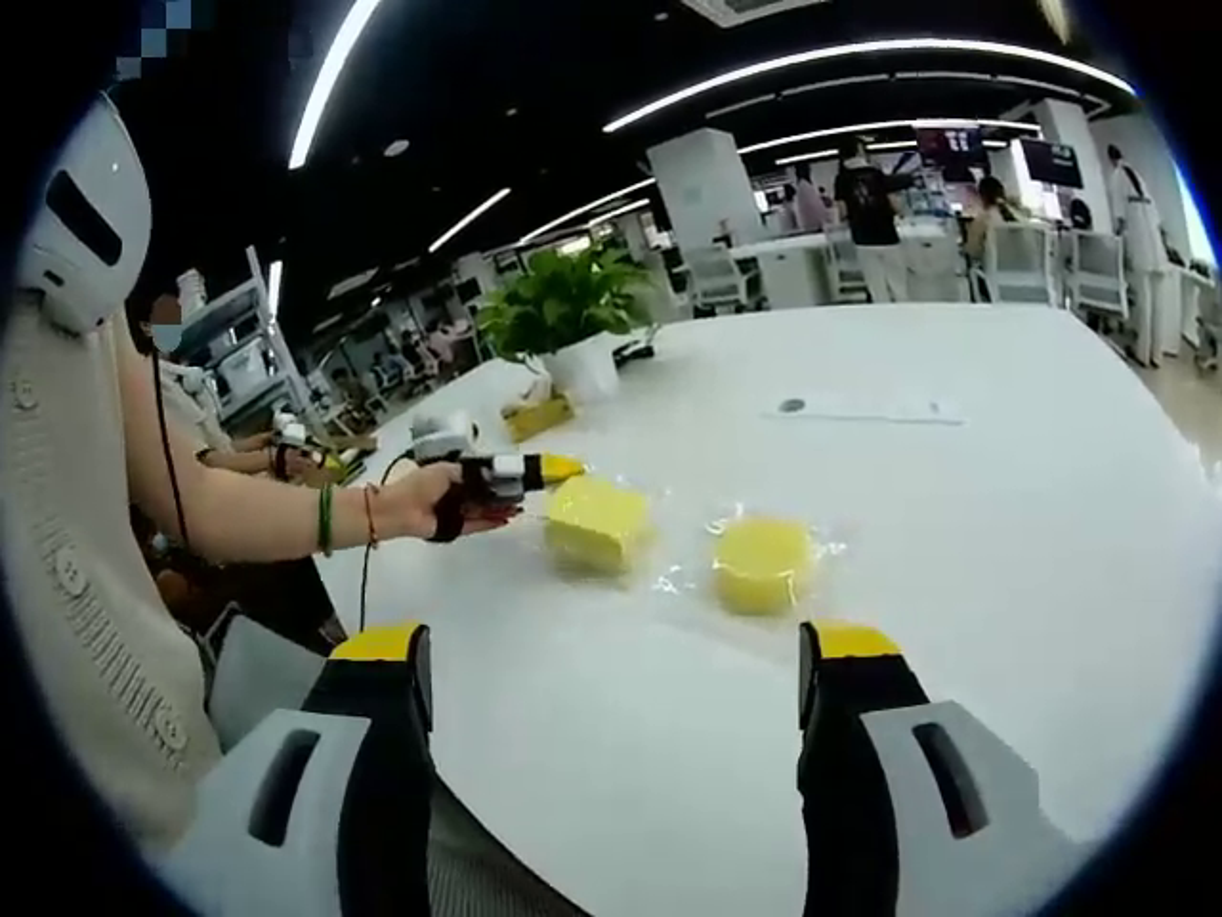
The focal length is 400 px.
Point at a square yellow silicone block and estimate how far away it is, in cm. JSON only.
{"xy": [596, 530], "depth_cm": 37.2}
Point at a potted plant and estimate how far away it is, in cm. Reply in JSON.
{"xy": [554, 314], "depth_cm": 66.9}
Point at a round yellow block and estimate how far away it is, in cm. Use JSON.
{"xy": [766, 554], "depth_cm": 28.9}
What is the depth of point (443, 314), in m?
5.21
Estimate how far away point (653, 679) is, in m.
0.27
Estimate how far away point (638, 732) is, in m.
0.23
